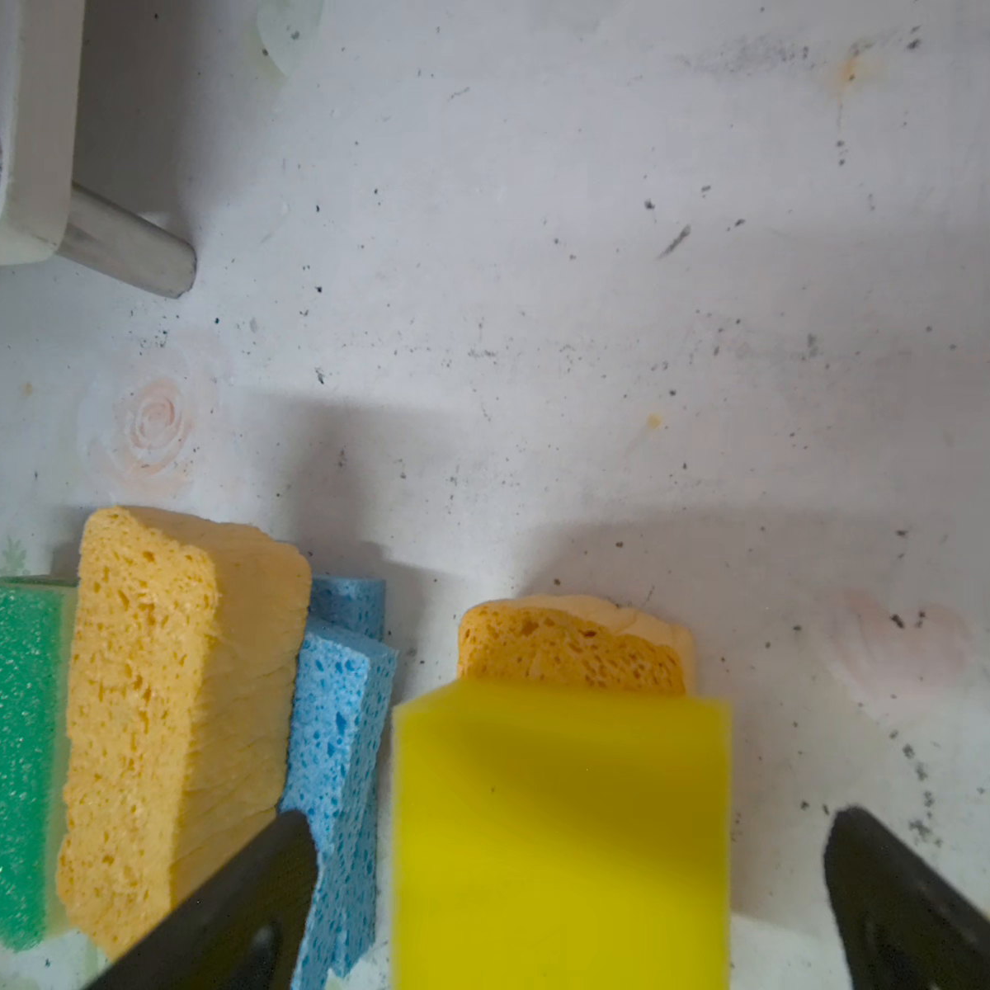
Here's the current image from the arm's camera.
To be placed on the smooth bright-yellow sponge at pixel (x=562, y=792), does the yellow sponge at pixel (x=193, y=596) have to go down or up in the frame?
down
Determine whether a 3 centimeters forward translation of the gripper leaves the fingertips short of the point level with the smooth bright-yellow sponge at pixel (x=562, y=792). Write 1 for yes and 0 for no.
0
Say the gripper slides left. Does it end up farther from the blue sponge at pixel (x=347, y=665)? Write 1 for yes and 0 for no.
0
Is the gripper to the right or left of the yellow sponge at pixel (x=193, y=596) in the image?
right
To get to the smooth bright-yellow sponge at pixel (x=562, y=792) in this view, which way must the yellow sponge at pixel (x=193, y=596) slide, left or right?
right
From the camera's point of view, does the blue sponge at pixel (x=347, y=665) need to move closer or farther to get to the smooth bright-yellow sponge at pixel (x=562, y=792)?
closer
